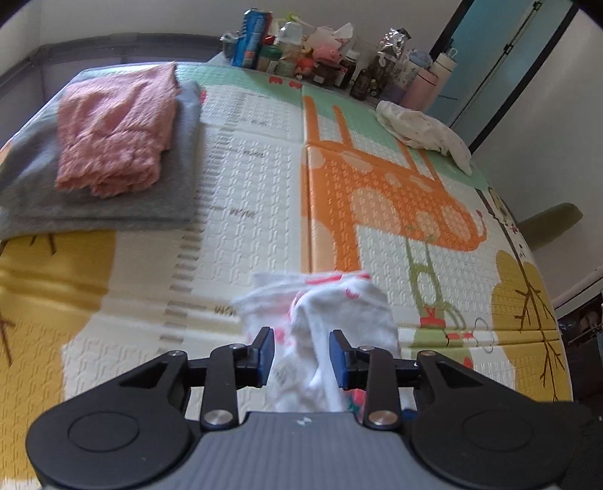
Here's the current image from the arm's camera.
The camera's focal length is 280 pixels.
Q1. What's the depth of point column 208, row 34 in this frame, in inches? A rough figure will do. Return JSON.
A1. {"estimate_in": 37}

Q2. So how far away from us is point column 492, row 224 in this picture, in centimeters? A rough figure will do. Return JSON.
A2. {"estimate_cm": 51}

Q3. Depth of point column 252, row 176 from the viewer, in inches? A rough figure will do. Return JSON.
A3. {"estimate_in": 13}

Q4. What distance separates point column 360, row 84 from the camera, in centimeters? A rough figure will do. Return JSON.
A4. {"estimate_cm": 64}

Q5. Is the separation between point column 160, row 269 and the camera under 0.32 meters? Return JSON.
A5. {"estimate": true}

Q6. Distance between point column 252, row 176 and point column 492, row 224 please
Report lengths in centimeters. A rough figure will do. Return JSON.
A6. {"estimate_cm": 51}

